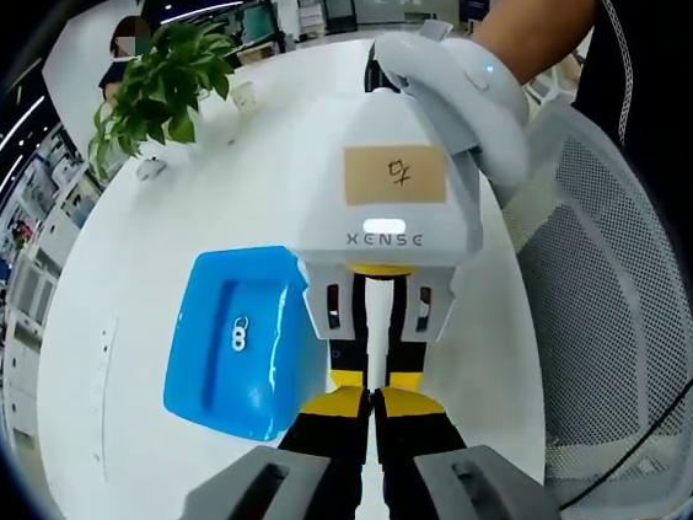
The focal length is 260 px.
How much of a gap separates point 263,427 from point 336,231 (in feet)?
0.548

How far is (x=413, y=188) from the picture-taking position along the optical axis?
0.199 ft

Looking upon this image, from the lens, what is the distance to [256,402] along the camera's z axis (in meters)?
0.208

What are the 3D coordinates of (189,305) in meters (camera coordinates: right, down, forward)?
(-0.160, 0.044, 0.226)

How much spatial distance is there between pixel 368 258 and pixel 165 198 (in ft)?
1.837

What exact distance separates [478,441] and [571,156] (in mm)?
320

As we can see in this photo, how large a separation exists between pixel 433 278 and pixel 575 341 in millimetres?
220

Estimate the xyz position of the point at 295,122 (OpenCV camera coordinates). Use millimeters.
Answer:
(-114, -293, 493)

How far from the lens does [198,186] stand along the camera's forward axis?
0.431 meters

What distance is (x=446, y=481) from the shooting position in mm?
38

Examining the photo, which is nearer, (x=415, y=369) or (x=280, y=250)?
(x=415, y=369)

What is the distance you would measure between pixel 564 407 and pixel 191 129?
72.5 centimetres

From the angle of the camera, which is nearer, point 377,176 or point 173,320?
point 377,176

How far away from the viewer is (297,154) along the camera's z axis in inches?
2.76

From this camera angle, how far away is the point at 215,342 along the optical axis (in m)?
0.246

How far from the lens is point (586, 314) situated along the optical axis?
181mm

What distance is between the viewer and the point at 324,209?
2.57 inches

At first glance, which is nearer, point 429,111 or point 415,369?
point 429,111

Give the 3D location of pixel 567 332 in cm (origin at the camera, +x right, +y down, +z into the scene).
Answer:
(24.3, 7.9, 20.2)

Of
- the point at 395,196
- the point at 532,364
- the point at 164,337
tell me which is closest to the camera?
the point at 395,196

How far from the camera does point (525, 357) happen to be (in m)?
0.188

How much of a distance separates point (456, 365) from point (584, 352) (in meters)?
0.153

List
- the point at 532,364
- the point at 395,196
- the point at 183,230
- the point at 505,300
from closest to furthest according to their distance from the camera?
1. the point at 395,196
2. the point at 532,364
3. the point at 505,300
4. the point at 183,230
